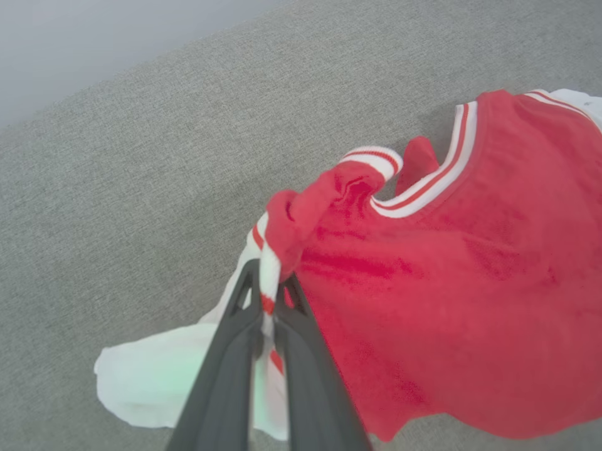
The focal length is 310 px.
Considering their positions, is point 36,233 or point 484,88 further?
point 484,88

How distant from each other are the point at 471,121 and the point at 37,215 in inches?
12.82

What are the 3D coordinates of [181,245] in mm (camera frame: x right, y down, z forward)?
(-85, 14, 212)

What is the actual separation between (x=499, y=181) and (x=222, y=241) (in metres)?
0.187

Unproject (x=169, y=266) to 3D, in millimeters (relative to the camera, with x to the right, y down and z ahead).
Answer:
(-91, 28, 208)

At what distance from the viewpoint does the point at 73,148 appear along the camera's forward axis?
0.228 meters

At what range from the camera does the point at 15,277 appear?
7.86 inches

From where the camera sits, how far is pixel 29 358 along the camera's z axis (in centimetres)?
18.8

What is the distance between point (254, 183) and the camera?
0.228 meters

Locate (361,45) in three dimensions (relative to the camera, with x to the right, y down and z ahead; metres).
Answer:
(0.054, -0.163, 0.276)

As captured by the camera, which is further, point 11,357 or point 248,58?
point 248,58

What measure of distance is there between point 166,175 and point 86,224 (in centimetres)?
6.8

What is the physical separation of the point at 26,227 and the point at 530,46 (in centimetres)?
46.1

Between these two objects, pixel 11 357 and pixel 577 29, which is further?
pixel 577 29

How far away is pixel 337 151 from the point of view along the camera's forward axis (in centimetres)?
24.1

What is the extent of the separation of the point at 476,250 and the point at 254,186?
14.9cm

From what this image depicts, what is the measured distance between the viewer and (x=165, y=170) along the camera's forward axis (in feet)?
0.746

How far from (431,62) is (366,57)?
0.058 metres

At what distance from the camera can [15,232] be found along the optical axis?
207mm

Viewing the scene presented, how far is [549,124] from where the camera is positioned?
0.228 metres

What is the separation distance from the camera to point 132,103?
0.239 metres
